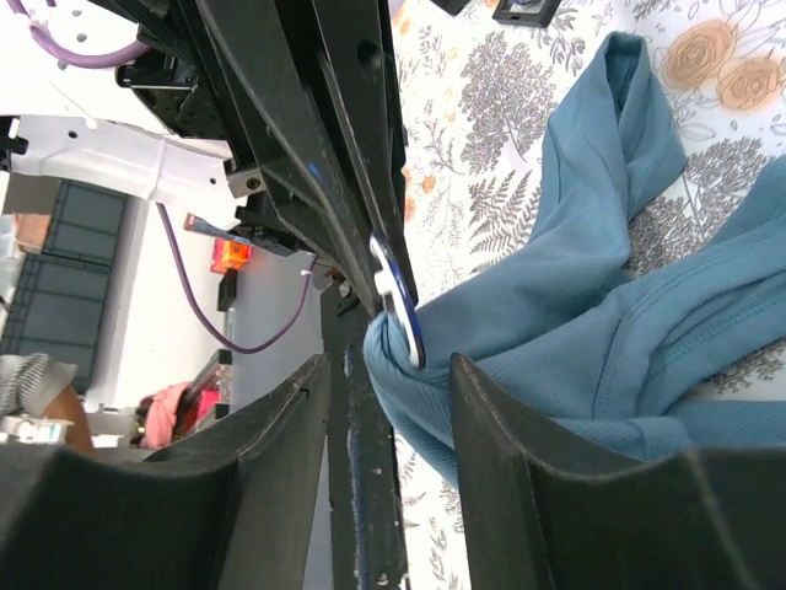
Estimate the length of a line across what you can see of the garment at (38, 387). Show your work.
Actual span ≈ 11.7 cm
Edge pixels: (38, 354), (38, 416)
Span in pixels = 416 - 354 = 62 px
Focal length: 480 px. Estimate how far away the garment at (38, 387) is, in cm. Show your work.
Depth = focal length · actual span / span in pixels = 480 · 11.7 / 62 = 90.6 cm
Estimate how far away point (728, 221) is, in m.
0.23
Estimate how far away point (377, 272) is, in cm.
14.8
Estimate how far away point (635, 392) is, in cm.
20.3
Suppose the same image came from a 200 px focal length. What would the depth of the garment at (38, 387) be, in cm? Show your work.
Depth = focal length · actual span / span in pixels = 200 · 11.7 / 62 = 37.7 cm
